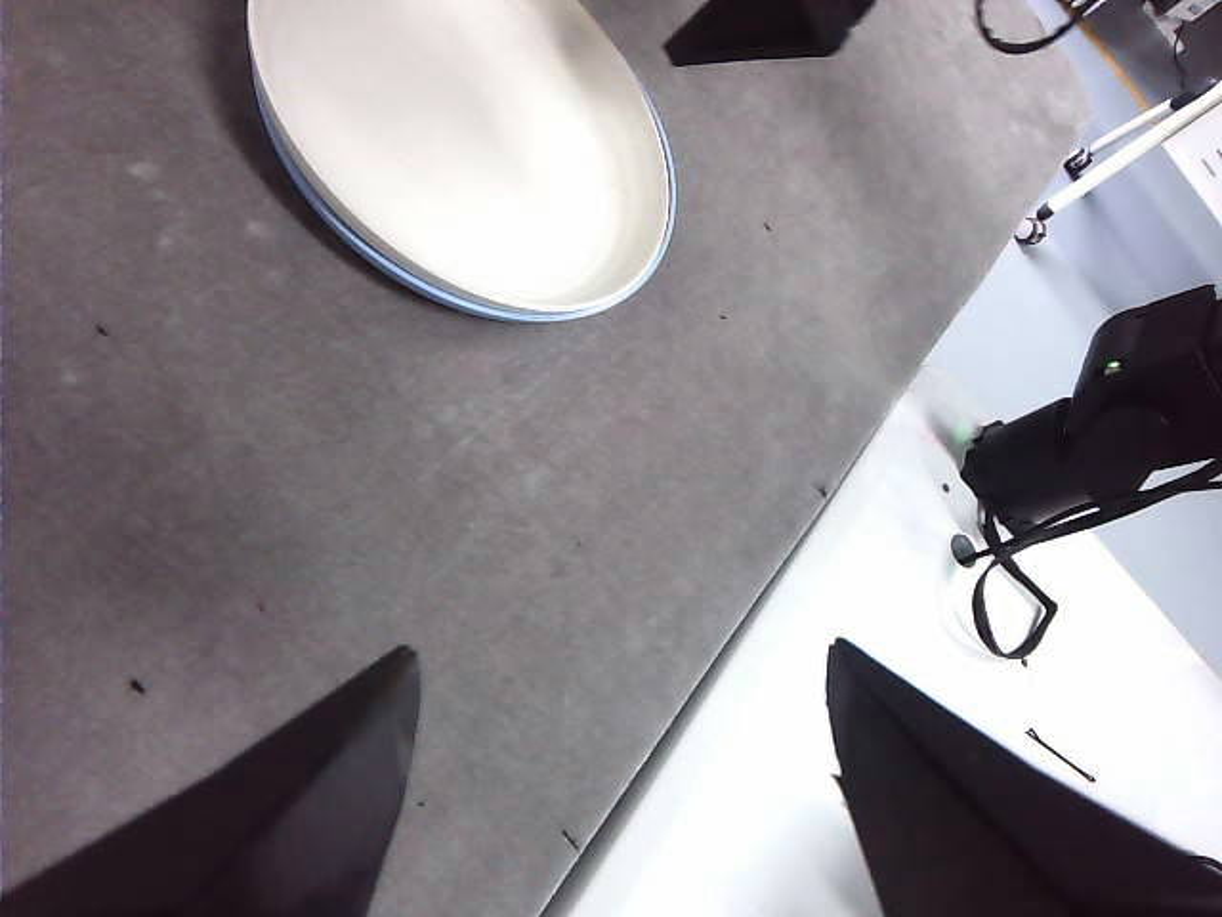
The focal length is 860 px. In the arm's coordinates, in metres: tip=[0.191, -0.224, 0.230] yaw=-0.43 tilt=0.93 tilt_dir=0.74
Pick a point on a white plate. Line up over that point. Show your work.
White plate: pixel (478, 142)
Going straight down, the gripper lands at: (340, 808)
Error right in the image ≈ 0.018 m
Error up in the image ≈ 0.292 m
Image right, in the arm's axes = (cos(yaw), sin(yaw)) = (cos(-0.43), sin(-0.43)) = (0.909, -0.417)
Image up, in the arm's axes = (-sin(yaw), cos(yaw)) = (0.417, 0.909)
Move = error right × image right + error up × image up = 0.018 × (0.909, -0.417) + 0.292 × (0.417, 0.909) = (0.138, 0.258) m
Goal = tip + move = (0.191, -0.224) + (0.138, 0.258) = (0.329, 0.034) m
Length of the move = √(0.138² + 0.258²) = 0.293 m
Lined up to begin with (within 0.02 m)? 0.293 ≥ 0.02, so no
